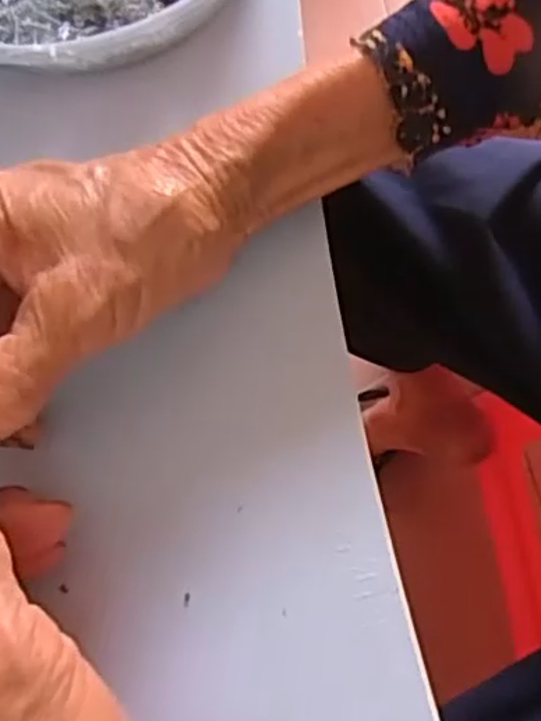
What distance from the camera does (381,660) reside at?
25.9cm

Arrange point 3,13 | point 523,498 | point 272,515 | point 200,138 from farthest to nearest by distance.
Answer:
point 523,498
point 3,13
point 272,515
point 200,138

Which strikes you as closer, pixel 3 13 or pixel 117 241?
pixel 117 241

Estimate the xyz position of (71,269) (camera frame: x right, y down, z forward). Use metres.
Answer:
(-0.054, -0.025, 0.225)

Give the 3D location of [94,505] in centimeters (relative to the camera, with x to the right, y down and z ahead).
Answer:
(-5.7, 4.6, 27.8)

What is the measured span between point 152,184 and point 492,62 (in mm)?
123

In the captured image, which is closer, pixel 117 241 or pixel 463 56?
pixel 117 241

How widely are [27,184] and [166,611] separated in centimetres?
13.6

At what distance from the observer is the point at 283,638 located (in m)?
0.26

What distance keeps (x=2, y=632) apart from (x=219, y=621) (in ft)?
0.27

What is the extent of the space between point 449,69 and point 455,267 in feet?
0.66

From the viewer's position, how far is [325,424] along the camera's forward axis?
11.02 inches

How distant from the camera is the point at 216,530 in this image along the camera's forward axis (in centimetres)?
27.4

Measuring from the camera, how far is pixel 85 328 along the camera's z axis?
0.23 m

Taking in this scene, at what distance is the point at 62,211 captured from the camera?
230 mm

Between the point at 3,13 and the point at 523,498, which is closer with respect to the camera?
the point at 3,13

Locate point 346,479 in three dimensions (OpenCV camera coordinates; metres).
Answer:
(0.026, 0.038, 0.274)

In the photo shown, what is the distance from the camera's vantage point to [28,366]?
223 mm

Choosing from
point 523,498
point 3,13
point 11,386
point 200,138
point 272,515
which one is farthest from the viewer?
point 523,498

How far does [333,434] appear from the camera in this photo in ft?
0.92

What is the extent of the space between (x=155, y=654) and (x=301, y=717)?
4.8 centimetres

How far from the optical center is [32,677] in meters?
0.20

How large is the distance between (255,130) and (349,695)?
17.4 cm
